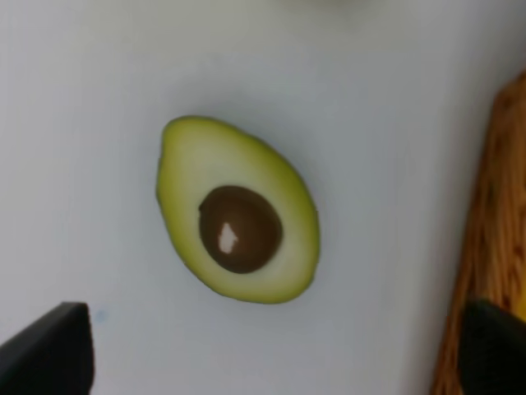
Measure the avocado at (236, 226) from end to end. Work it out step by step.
True size ≈ 7.2 cm
Edges: (228, 296), (248, 134)
Apparent size = √((248 − 228)² + (296 − 134)²) = 163 px
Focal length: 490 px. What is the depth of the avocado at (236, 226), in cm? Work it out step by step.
Depth = focal length × true size ÷ apparent size = 490 × 7.2 ÷ 163 = 21.6 cm
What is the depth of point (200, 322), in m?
0.28
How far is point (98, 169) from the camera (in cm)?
23.4
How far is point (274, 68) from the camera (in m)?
0.24
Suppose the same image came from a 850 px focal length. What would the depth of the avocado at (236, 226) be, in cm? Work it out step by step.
Depth = focal length × true size ÷ apparent size = 850 × 7.2 ÷ 163 = 37.5 cm
